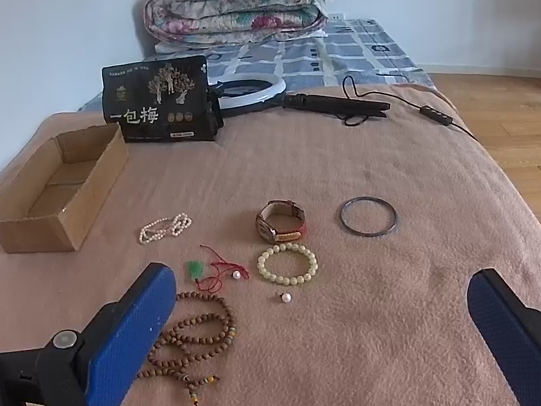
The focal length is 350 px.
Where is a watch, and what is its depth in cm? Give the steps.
Position in the image: (280, 221)
Endpoints: (254, 223), (305, 219)
Span in the image = √((305 − 254)² + (223 − 219)²) = 51 px
Physical span ≈ 6.3 cm
Distance = focal length × physical span / span in the image = 350 × 6.3 / 51 = 43.2 cm
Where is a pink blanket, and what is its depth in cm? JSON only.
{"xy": [373, 367], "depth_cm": 25.9}
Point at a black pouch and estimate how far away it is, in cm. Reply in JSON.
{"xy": [156, 107], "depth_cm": 59.2}
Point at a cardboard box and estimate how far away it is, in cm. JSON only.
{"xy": [58, 189], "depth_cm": 48.1}
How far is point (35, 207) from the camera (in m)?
0.44
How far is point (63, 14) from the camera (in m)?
0.75
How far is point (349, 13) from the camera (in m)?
1.70
